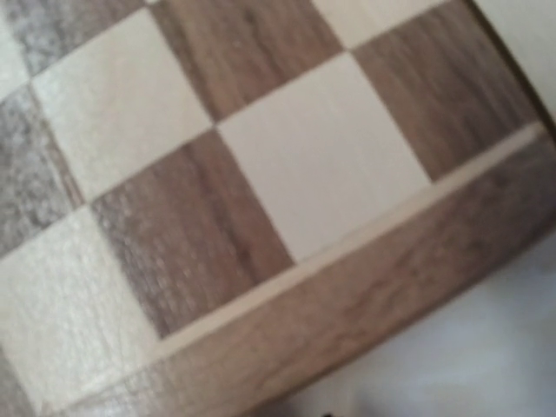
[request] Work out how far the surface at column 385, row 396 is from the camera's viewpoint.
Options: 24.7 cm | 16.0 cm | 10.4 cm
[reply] 10.4 cm
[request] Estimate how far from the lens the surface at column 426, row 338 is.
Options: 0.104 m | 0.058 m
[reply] 0.104 m
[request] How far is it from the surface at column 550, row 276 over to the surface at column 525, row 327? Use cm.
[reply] 1.5 cm
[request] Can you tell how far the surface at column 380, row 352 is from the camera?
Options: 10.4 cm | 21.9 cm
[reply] 10.4 cm
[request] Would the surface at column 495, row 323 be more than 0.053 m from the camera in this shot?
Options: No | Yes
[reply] Yes
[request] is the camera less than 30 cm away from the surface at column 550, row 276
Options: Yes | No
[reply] Yes
